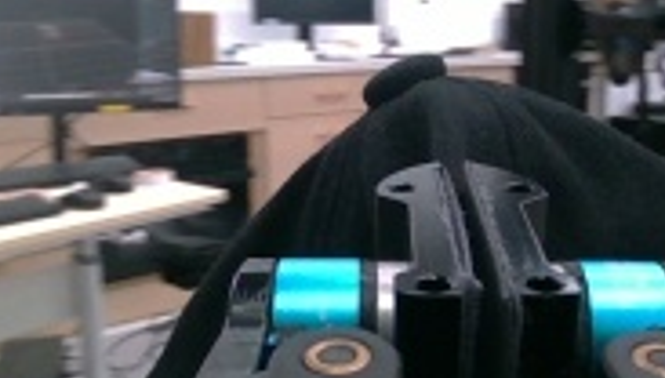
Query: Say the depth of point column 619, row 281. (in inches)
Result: 3in
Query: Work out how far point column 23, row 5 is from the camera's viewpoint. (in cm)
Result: 177cm
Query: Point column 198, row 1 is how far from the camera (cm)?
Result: 319cm
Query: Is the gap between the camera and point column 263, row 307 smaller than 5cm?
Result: no
